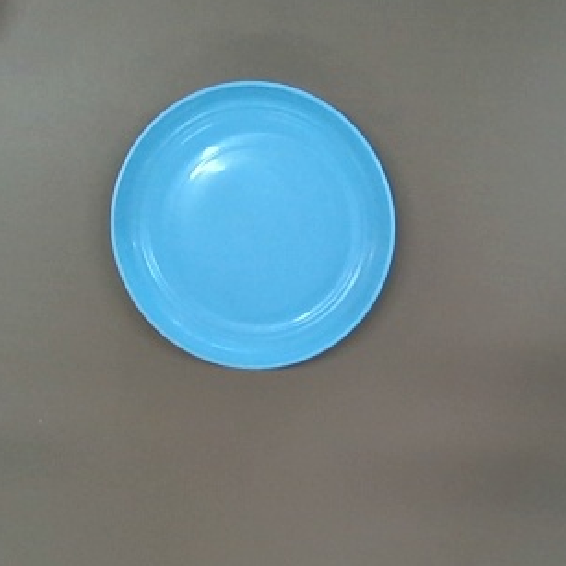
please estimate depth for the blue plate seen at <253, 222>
0.519 meters

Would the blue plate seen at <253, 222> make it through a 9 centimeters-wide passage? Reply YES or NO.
NO

